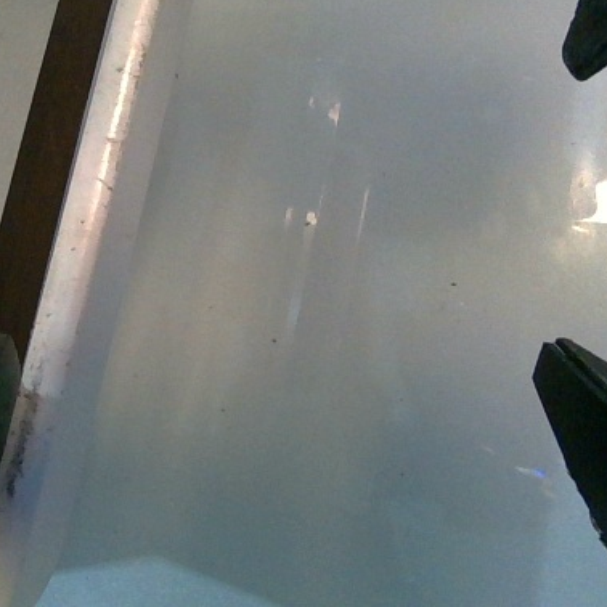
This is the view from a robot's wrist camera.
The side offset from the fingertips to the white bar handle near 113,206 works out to 2.3 centimeters left.
